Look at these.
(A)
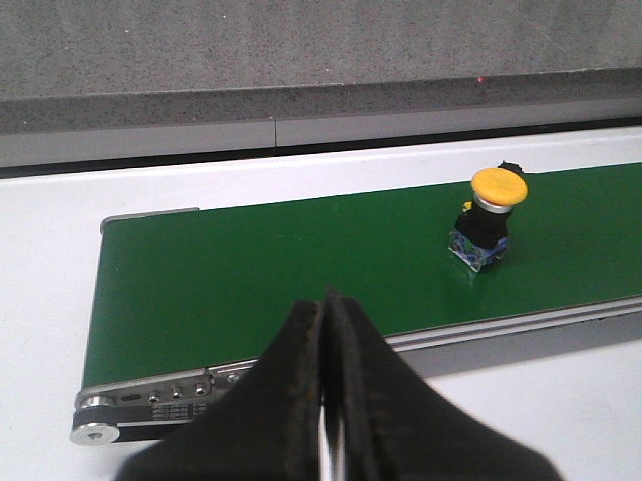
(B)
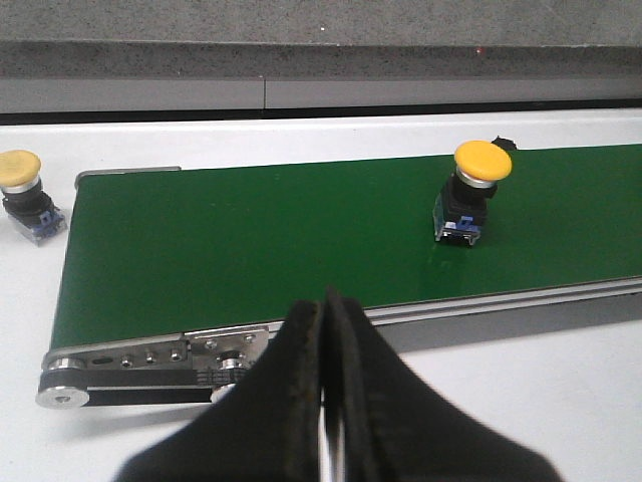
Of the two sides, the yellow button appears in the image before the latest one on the right.
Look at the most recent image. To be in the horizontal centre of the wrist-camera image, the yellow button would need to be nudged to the left.
